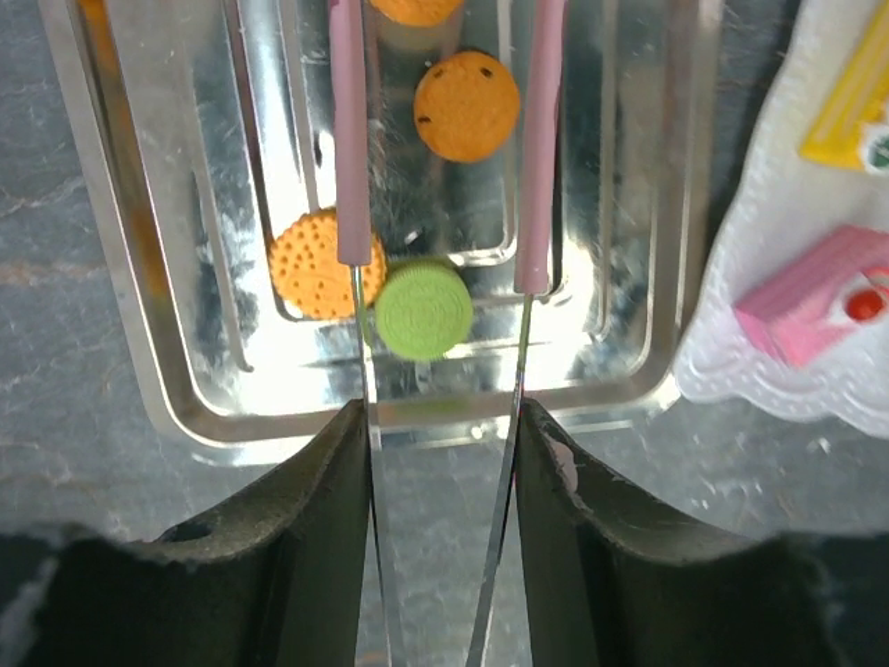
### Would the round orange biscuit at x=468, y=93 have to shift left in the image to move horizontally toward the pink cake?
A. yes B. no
B. no

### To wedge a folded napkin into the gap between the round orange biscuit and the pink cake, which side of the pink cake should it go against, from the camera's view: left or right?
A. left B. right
A. left

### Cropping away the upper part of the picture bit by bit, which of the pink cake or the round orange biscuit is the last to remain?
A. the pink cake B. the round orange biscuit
A. the pink cake

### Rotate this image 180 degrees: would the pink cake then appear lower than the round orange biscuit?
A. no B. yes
A. no

